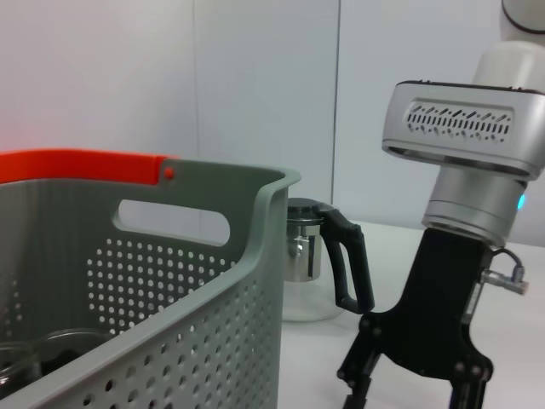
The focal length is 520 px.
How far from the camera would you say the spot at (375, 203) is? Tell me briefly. The spot at (375, 203) sits 923 mm from the camera.
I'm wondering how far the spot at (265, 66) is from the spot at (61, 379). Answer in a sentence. Measured point to point, the spot at (61, 379) and the spot at (265, 66) are 615 mm apart.
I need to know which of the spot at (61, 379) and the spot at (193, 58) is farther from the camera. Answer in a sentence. Of the spot at (61, 379) and the spot at (193, 58), the one farther from the camera is the spot at (193, 58).
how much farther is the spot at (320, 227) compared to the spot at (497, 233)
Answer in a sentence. The difference in camera distance, the spot at (320, 227) minus the spot at (497, 233), is 211 mm.
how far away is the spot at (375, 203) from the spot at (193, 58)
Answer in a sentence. A string stretched from the spot at (193, 58) to the spot at (375, 203) would measure 456 mm.
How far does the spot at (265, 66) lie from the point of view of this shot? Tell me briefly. The spot at (265, 66) sits 725 mm from the camera.
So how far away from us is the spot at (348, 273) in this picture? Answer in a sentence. Seen from the camera, the spot at (348, 273) lies at a depth of 560 mm.
